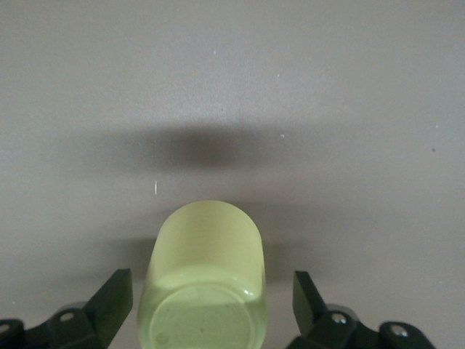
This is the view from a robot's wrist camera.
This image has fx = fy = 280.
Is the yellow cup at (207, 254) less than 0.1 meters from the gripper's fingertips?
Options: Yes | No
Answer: Yes
